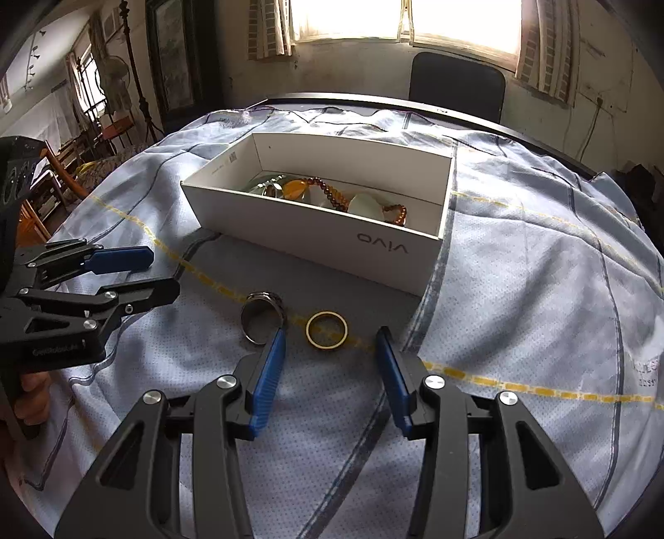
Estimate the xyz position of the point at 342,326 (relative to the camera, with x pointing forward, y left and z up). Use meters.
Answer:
(0.132, -0.007, -0.029)

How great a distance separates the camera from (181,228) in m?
0.188

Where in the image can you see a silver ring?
(269, 300)

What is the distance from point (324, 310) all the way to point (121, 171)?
405 mm

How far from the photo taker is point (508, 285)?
5.28 inches

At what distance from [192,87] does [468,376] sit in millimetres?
1781

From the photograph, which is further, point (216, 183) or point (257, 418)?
point (216, 183)

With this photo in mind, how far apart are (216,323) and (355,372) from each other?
0.276ft

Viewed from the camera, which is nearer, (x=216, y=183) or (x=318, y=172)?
(x=216, y=183)

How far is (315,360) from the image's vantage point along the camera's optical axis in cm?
12.2

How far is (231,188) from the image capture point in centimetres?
21.6

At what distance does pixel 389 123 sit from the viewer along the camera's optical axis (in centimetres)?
34.7

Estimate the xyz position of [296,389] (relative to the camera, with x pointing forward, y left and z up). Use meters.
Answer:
(0.112, 0.016, -0.056)

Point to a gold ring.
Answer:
(309, 331)

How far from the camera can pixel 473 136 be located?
31.7 centimetres

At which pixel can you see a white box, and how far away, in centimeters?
(332, 238), 13.6 centimeters

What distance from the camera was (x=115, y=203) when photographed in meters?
0.246

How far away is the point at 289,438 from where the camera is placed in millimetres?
97

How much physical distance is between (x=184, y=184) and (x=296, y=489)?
205 millimetres

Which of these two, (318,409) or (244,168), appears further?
(244,168)
